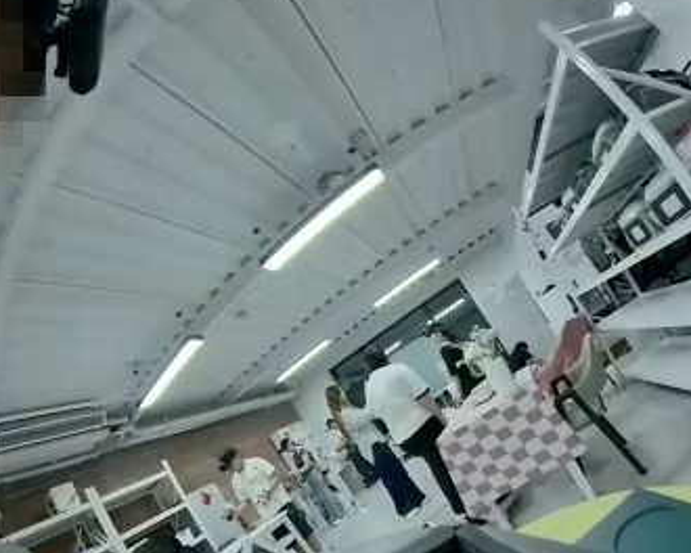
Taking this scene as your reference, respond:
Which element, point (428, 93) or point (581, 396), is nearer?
point (581, 396)

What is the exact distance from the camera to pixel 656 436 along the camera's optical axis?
1038mm

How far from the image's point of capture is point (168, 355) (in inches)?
137.28

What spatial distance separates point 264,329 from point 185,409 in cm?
194.7

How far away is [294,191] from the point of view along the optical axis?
269.4 cm

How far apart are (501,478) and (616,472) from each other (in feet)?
2.41

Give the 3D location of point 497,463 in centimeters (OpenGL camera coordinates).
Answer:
(68.6, -88.4, -120.2)

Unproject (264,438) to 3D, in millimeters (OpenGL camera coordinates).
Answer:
(-1466, -2554, -4970)

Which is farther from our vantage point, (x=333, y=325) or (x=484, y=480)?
(x=333, y=325)

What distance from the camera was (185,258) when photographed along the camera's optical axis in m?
2.63

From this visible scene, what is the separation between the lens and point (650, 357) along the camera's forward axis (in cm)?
171.0

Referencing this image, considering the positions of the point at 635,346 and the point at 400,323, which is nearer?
the point at 635,346

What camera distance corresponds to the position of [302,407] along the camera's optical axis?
4.66 metres

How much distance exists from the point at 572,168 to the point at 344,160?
5.752 ft

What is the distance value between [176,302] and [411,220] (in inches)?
104.81

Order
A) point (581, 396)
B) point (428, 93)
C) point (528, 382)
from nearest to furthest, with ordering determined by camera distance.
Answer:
point (581, 396), point (528, 382), point (428, 93)

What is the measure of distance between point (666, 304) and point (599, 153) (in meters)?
1.03

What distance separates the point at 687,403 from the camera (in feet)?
3.44

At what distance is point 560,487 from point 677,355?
52.90 inches

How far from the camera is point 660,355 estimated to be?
1597 millimetres

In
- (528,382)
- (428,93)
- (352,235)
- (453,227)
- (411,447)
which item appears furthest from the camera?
(453,227)

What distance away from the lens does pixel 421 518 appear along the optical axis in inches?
94.24

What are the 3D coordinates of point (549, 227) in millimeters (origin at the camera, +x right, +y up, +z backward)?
(3574, 1094, -5084)
